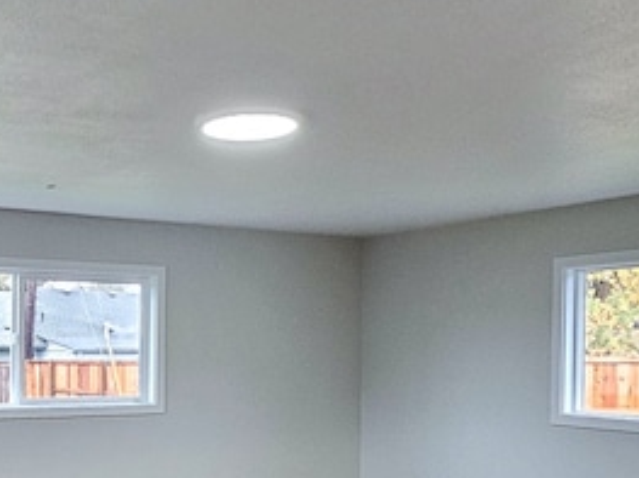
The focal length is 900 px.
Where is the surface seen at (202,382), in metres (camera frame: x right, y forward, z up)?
(-0.79, 6.02, -0.97)

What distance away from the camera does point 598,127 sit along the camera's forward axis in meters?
3.53

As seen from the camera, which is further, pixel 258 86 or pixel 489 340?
pixel 489 340

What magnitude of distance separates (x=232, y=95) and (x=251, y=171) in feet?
4.17

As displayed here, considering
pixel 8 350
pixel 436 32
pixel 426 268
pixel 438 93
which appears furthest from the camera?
pixel 426 268

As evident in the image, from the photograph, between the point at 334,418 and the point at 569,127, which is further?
the point at 334,418

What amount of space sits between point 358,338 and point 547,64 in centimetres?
435

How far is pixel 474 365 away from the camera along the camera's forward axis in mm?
6036

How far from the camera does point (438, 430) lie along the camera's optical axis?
20.5 feet

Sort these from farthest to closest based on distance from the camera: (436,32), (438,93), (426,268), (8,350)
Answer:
(426,268) → (8,350) → (438,93) → (436,32)

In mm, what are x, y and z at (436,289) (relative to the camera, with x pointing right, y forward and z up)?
(752, 6331, -352)

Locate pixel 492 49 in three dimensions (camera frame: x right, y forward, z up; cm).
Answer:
(44, 256, 50)

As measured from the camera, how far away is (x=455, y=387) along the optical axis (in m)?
6.15

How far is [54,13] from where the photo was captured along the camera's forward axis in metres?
2.13

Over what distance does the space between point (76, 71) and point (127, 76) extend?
6.2 inches

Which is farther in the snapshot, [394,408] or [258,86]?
[394,408]

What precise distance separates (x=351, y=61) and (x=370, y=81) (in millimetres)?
214

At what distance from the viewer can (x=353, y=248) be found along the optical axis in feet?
22.7

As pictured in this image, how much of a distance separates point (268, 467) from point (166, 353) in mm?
1156

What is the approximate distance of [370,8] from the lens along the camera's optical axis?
2212 mm

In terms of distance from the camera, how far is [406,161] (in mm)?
4052

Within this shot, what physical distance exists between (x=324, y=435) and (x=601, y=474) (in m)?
2.00

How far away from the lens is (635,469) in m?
5.14
